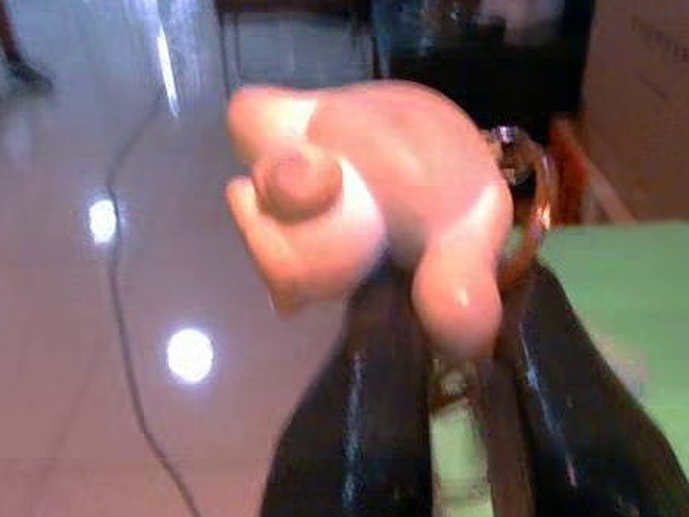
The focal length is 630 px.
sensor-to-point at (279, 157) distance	9.2 cm
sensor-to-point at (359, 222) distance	8.9 cm
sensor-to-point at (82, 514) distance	87.8 cm
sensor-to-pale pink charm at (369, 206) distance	9.0 cm
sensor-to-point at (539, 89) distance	82.6 cm
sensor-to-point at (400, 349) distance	7.2 cm
